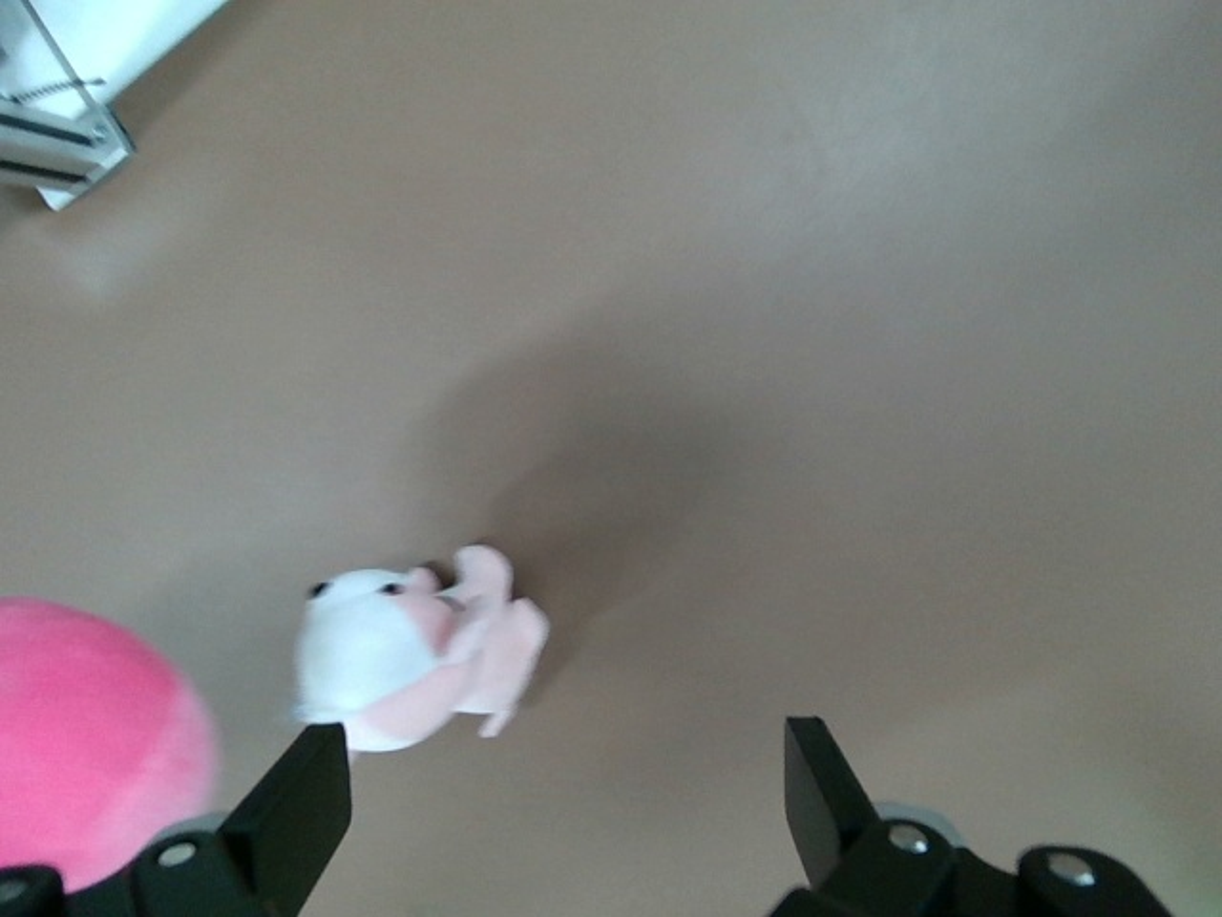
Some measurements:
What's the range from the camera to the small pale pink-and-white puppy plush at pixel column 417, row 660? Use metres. 0.390 m
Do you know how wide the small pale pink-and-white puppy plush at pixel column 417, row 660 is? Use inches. 3.6 in
